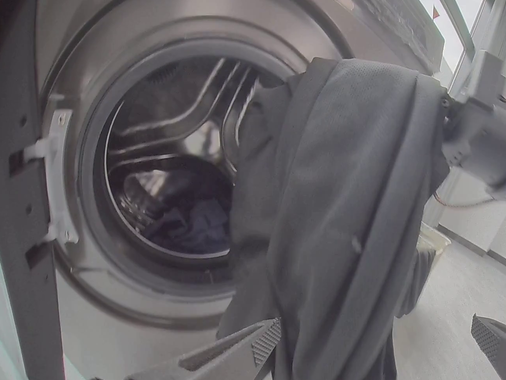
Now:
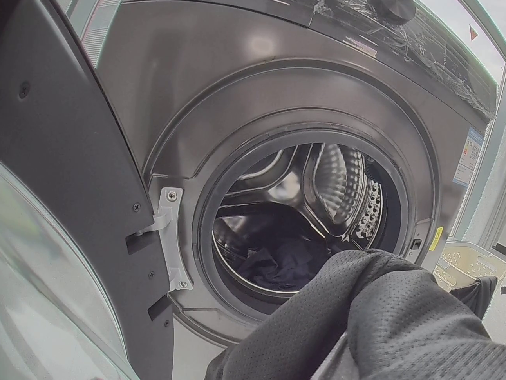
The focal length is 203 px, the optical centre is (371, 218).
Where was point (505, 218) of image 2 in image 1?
[446, 199]
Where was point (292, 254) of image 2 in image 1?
[205, 214]
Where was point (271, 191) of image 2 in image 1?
[189, 142]
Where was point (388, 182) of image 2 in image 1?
hidden
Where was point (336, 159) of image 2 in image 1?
hidden
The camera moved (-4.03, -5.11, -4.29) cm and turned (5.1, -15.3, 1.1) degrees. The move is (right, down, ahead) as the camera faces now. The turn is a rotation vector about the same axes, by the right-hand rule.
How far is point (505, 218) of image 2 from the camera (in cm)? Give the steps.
Same point in image 1: (446, 199)
Lens distortion: too large to triangulate
Estimated depth ≈ 199.0 cm
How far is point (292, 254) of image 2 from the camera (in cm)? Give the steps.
Same point in image 1: (205, 214)
Lens distortion: too large to triangulate
Estimated depth ≈ 43.8 cm
